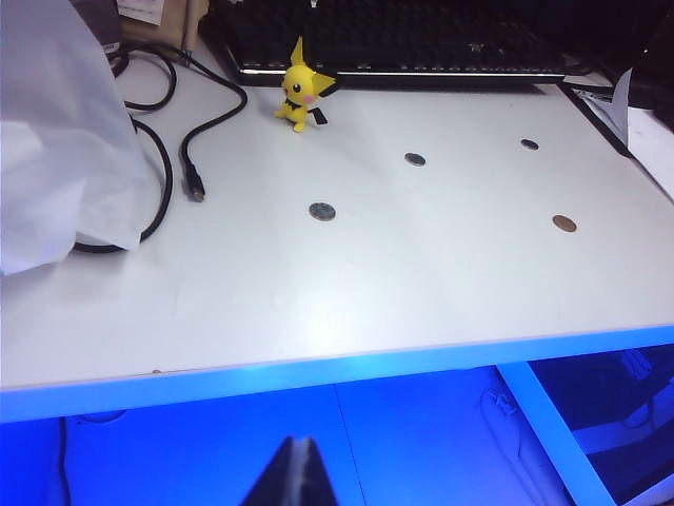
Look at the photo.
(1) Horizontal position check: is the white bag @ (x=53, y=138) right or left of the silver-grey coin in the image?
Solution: left
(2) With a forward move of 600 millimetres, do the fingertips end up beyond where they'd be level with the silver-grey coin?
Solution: yes
